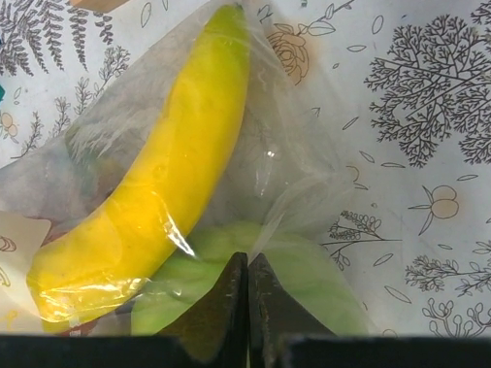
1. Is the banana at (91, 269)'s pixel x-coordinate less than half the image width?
Yes.
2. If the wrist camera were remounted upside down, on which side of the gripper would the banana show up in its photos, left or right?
Right.
